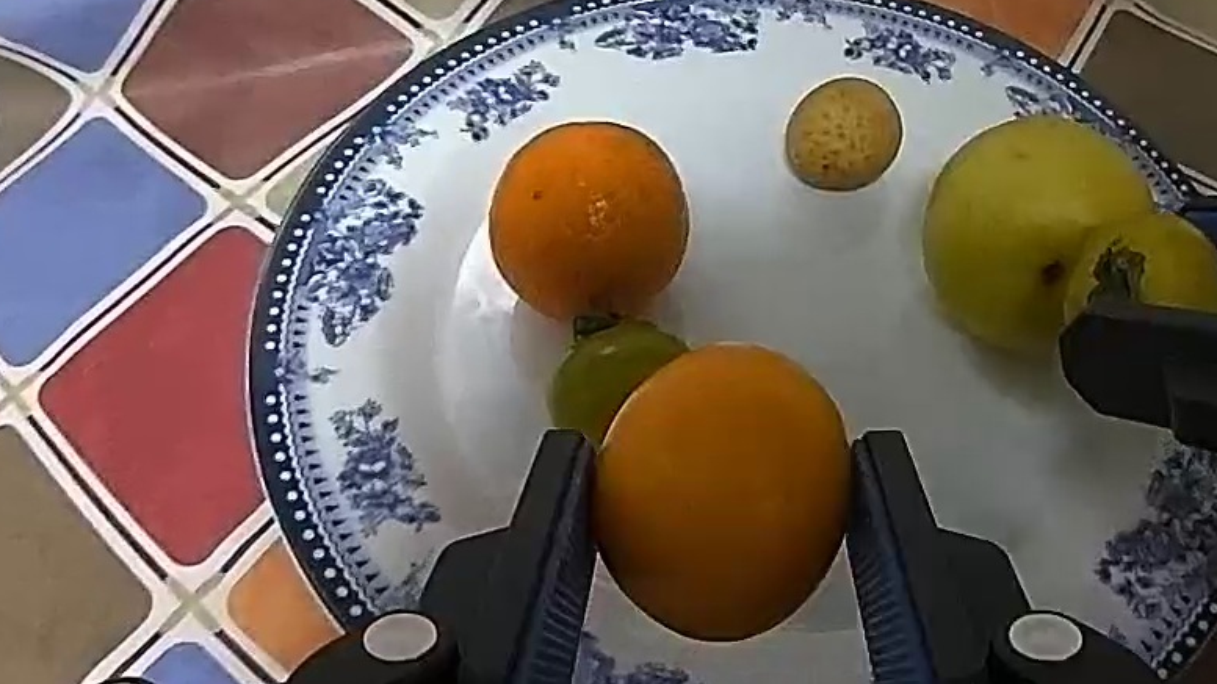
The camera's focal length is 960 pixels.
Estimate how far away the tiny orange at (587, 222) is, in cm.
18.8
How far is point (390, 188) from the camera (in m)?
0.213
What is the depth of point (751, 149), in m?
0.238
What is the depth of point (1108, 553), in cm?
16.1
